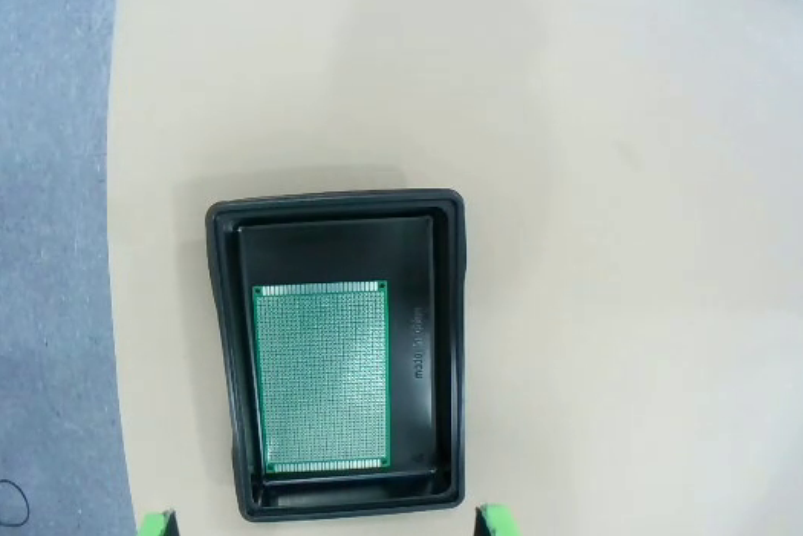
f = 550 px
Prompt: How far back from the lens is the pale green perforated board? Answer in centimetres.
Response: ~32.5 cm

Prompt: Teleop here, how wide is the pale green perforated board so I can set the jaws? Answer in centimetres.
Response: ~7.7 cm

Prompt: how long is the pale green perforated board actually, not in the image
Answer in centimetres.
Response: ~11.8 cm

